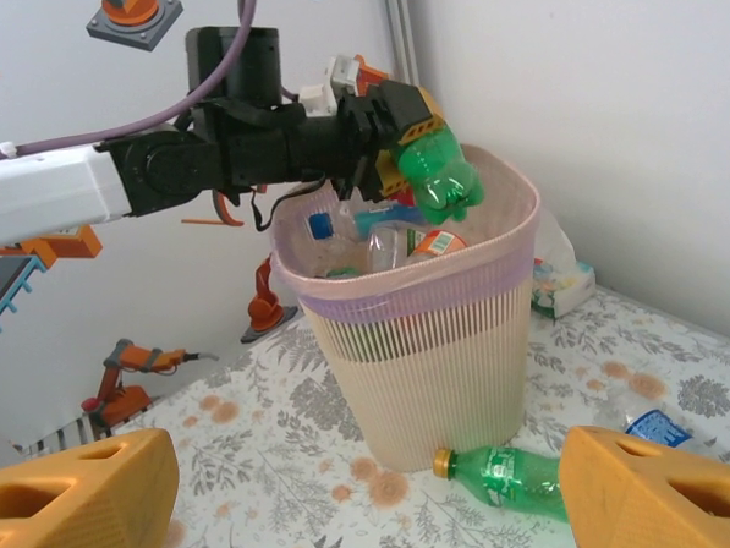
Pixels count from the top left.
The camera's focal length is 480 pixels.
> Using camera axes x right, y down, z forward, what displacement in cm would take the gripper's fingertips to the green bottle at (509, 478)?
(14.2, 16.7, 38.2)
